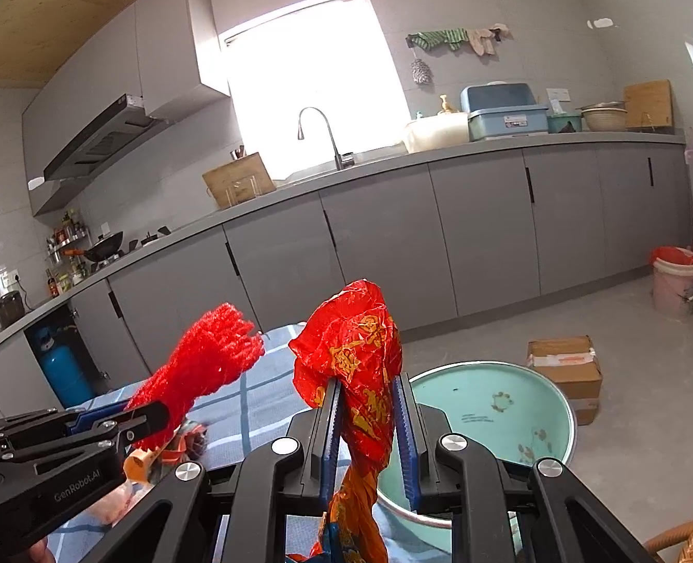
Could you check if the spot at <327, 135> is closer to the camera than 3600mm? yes
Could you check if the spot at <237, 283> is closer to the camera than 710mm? no
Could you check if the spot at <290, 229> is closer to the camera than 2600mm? yes
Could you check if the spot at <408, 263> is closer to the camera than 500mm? no
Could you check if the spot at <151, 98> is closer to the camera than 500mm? no
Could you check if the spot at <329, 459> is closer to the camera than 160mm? yes
